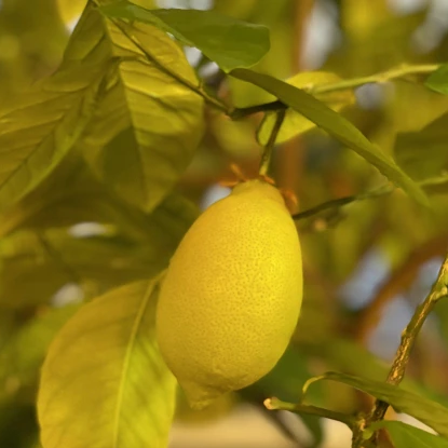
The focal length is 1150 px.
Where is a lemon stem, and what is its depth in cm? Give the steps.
Pixel: (271, 144)
Opposite edges: (261, 175), (282, 110)
Apparent size = sqrt((282 - 261)**2 + (175 - 110)**2) = 68 px
True size ~ 2.6 cm
Distance from the camera = focal length * true size / apparent size = 1150 * 2.6 / 68 = 44.0 cm
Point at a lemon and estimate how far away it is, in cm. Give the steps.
Pixel: (232, 293)
Opposite edges: (198, 405), (265, 182)
Apparent size = sqrt((265 - 198)**2 + (405 - 182)**2) = 233 px
True size ~ 8.4 cm
Distance from the camera = focal length * true size / apparent size = 1150 * 8.4 / 233 = 41.5 cm
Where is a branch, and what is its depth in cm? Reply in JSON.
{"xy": [367, 80], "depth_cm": 47.0}
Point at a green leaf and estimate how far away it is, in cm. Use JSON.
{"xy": [109, 409], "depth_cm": 48.0}
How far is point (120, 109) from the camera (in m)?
0.49
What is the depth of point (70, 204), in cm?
57.0
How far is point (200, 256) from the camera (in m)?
0.42
